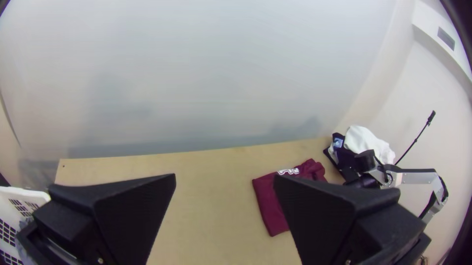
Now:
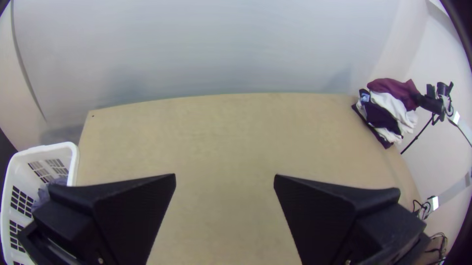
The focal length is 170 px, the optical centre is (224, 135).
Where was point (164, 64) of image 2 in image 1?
[131, 113]
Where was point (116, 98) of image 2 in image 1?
[86, 140]
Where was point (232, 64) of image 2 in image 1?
[200, 114]
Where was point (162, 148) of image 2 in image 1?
hidden
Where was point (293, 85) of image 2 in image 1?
[264, 129]
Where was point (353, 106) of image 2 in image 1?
[325, 150]
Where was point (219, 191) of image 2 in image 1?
[178, 255]
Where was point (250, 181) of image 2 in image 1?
[206, 246]
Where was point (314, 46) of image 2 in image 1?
[288, 91]
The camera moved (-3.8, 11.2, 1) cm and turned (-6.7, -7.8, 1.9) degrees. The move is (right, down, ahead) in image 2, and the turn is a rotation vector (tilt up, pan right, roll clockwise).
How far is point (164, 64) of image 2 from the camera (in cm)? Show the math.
Same point in image 1: (131, 113)
Lens distortion: too large to triangulate
Depth ≈ 49.4 cm
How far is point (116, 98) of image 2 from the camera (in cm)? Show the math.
Same point in image 1: (86, 140)
Lens distortion: too large to triangulate
Depth ≈ 52.0 cm
